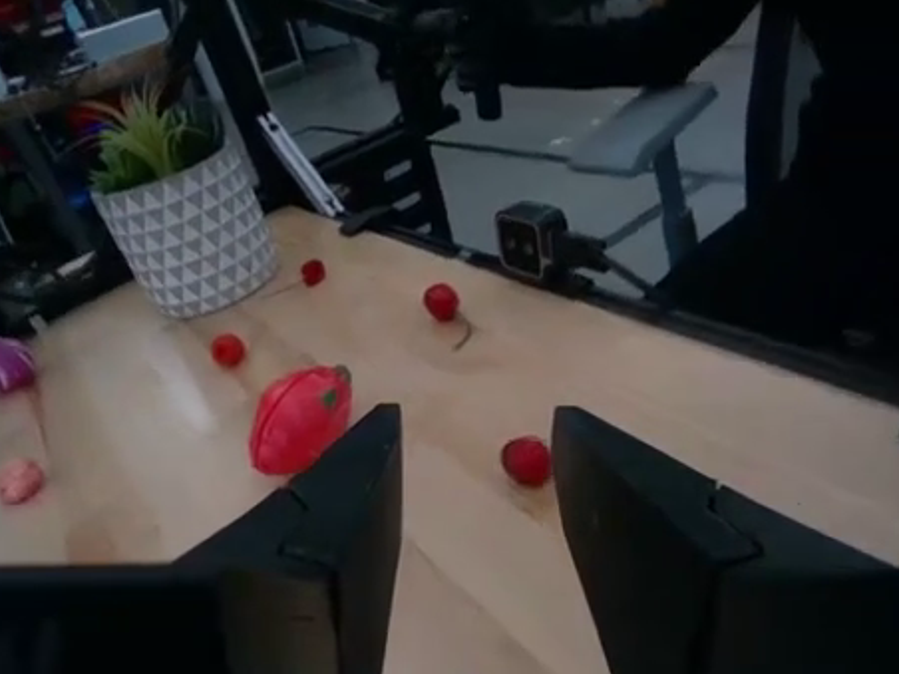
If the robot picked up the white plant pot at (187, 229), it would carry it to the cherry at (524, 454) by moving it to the right in the frame.
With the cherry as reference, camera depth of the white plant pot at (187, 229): farther.
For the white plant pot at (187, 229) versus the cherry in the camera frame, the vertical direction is up.
